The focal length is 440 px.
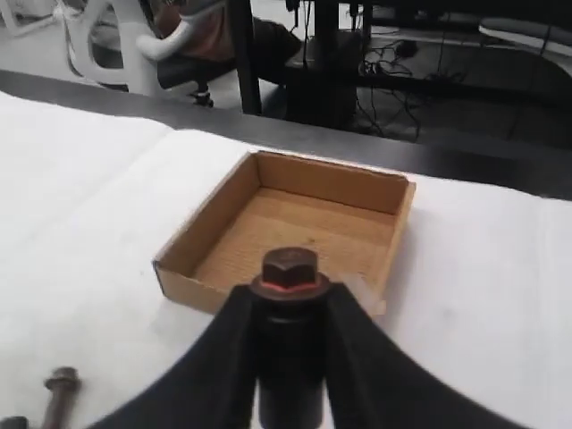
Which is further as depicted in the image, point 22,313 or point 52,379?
point 22,313

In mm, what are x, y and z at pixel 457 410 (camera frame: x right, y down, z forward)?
(24, 31, 63)

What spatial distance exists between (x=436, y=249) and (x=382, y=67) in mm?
2052

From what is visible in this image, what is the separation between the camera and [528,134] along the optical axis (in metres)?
1.72

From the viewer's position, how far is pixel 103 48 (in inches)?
56.85

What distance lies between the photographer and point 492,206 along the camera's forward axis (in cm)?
39.5

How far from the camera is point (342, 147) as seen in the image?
48.5 centimetres

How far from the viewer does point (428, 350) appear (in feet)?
0.95

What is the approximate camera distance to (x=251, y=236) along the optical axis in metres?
0.38

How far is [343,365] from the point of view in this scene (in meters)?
0.09

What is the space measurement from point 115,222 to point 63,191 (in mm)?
83

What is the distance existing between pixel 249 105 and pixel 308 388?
55.80 inches

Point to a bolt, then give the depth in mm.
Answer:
(288, 266), 102 mm

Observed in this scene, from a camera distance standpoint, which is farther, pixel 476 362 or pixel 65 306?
pixel 65 306

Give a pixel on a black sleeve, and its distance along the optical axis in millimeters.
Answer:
(288, 366), 102 millimeters

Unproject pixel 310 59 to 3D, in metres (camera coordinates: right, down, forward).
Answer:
(0.087, -0.497, 1.605)

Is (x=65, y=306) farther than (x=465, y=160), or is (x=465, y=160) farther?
(x=465, y=160)

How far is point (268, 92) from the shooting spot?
1.99m

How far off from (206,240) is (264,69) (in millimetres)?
1447
